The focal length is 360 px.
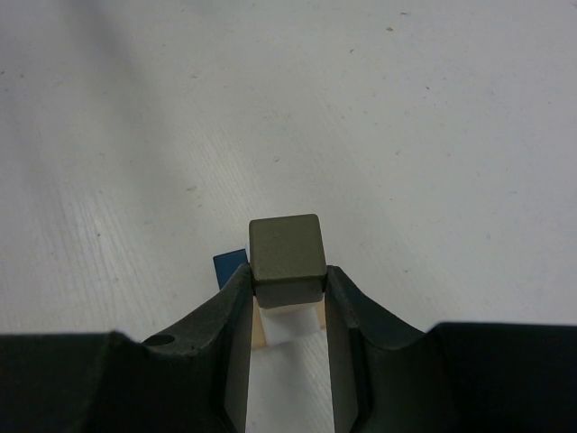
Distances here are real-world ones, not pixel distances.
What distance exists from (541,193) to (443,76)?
0.13m

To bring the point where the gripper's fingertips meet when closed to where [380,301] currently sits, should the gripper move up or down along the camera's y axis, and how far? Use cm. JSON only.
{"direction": "down", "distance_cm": 3.4}

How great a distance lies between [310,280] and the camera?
0.13m

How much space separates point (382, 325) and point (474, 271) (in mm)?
190

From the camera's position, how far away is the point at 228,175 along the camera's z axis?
0.834ft

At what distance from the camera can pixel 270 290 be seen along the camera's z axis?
135 mm

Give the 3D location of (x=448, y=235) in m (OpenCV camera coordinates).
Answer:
(0.108, 0.010, 0.250)

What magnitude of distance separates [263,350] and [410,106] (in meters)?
0.22

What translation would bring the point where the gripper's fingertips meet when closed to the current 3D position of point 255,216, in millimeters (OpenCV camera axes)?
(-26, -22, 95)

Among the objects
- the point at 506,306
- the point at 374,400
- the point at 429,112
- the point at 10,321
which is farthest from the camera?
the point at 429,112

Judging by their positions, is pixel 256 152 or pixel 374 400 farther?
pixel 256 152

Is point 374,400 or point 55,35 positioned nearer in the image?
point 374,400

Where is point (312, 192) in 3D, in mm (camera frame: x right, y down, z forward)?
(12, -21, 254)

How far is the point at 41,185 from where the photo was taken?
0.790ft

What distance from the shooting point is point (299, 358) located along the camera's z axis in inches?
8.41

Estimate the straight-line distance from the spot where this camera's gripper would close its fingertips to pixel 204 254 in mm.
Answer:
101

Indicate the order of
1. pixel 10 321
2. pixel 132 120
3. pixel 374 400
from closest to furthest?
1. pixel 374 400
2. pixel 10 321
3. pixel 132 120

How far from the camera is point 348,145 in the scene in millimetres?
271

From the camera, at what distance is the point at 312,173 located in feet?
0.85

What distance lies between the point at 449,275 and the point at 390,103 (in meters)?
0.14

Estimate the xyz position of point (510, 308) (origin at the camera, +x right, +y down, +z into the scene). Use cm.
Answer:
(14.4, 5.7, 23.4)

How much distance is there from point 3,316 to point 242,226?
0.499ft

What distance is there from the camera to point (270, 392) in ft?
0.67

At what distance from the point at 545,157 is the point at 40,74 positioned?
40.6 cm

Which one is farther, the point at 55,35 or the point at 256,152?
the point at 55,35

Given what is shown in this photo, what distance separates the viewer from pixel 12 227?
22.9cm

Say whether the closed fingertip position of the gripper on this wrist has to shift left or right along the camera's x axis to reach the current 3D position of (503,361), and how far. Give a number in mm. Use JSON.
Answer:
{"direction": "right", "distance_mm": 21}
